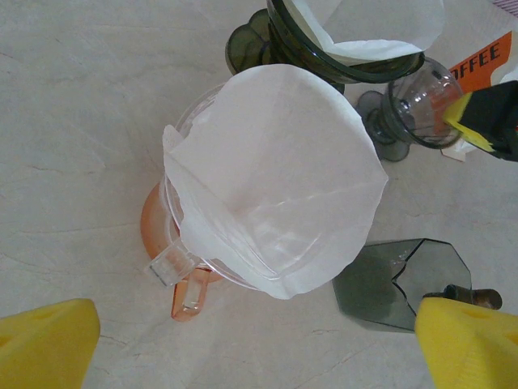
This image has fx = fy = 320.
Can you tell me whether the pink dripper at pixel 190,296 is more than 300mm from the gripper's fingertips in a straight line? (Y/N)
N.
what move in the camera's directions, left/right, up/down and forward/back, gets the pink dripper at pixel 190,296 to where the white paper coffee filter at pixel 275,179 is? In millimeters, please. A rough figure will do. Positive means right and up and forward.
59, 83, -50
